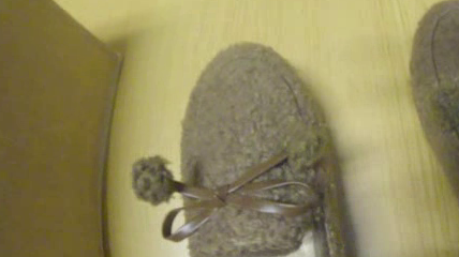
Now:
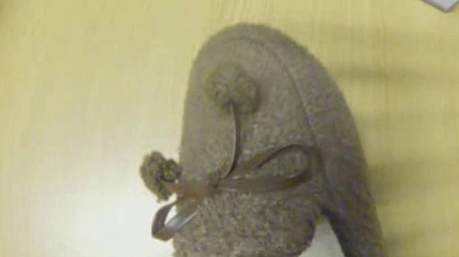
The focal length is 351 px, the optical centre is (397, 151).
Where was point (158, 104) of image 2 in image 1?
[355, 91]
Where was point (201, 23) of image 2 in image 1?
[367, 21]
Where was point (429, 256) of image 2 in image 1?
out of view
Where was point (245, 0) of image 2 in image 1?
out of view
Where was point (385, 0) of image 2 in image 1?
out of view
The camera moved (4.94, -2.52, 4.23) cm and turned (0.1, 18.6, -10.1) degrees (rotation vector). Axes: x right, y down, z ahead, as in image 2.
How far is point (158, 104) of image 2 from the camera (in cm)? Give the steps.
Match in image 1: (355, 91)
Lens distortion: too large to triangulate
Depth ≈ 17.5 cm
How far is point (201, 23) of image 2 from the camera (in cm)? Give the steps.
Match in image 1: (367, 21)
Lens distortion: too large to triangulate
Depth ≈ 19.6 cm
